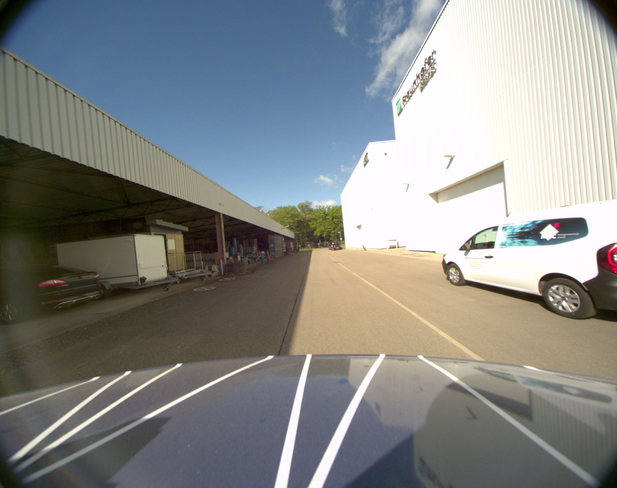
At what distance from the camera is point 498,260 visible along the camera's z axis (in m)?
4.61

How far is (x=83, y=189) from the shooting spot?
10.4m

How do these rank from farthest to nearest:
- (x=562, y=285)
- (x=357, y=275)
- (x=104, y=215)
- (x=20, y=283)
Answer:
(x=104, y=215)
(x=357, y=275)
(x=20, y=283)
(x=562, y=285)

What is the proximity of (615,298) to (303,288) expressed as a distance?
6928 millimetres

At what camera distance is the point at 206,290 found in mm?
9412

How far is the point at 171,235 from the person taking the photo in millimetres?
11711

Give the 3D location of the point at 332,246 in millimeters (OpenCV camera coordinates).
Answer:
(5454, 44, 51113)

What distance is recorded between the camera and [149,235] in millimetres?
10101

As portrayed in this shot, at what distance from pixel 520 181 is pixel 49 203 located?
22.4 meters

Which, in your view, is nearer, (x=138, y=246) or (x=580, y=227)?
(x=580, y=227)

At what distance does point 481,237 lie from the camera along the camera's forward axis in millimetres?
5198

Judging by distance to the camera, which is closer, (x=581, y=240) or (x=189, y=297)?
(x=581, y=240)

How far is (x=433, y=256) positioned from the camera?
1453 cm

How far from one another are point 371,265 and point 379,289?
699 centimetres

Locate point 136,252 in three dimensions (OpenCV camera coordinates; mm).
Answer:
(-6597, 250, 8256)

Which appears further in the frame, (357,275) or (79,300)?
(357,275)

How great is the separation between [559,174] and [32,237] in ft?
72.4

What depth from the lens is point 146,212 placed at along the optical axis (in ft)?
53.0

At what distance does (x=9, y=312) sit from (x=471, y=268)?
1169 centimetres

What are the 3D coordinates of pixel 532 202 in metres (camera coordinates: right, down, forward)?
(8.75, -1.71, 8.51)

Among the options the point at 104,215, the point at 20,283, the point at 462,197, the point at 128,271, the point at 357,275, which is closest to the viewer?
the point at 20,283

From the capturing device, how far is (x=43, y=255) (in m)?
11.9

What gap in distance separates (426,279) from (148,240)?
11.0m
